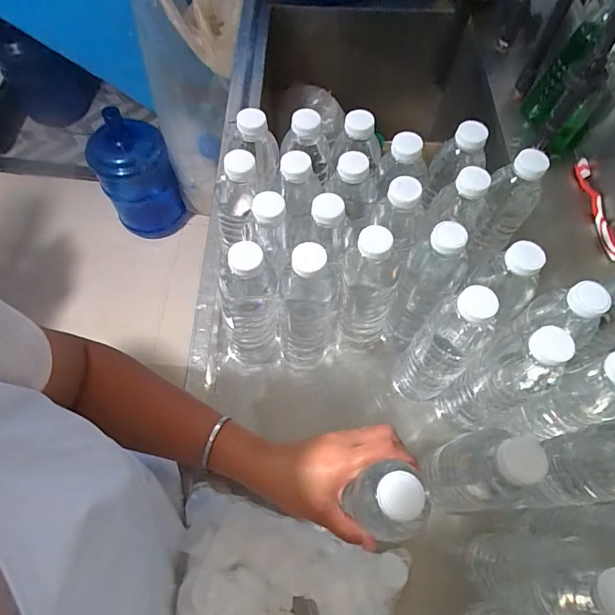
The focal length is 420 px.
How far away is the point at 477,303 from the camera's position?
13.66 inches

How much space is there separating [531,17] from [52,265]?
1930mm

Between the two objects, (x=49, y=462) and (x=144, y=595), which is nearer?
(x=49, y=462)

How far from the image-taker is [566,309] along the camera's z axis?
373 millimetres

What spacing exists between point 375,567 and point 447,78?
121.0 centimetres

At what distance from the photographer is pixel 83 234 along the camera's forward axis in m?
1.757

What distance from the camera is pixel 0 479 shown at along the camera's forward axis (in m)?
0.201

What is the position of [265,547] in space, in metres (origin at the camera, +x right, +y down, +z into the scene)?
(-0.039, 0.226, 0.395)

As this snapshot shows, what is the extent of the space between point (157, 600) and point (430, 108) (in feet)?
4.567

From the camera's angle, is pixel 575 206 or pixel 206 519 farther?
pixel 575 206

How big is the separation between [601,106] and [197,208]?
1.351 metres

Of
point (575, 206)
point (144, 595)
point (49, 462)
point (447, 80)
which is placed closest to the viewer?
point (49, 462)

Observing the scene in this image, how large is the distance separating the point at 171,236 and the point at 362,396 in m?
1.412

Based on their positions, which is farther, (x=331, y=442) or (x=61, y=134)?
(x=61, y=134)

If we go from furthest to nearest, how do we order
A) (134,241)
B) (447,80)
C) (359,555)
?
(134,241)
(447,80)
(359,555)

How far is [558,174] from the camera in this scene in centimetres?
72.7

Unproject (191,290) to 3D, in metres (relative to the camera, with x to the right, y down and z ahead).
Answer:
(-0.538, -0.078, 1.941)

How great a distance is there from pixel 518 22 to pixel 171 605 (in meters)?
1.106

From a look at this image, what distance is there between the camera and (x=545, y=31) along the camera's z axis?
28.43 inches

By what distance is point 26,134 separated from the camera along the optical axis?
76.46 inches

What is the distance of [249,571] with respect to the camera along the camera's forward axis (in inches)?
15.04

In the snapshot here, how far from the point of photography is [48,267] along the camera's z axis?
1867 mm

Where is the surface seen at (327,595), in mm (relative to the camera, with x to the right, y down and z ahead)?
(18, 268, 389)
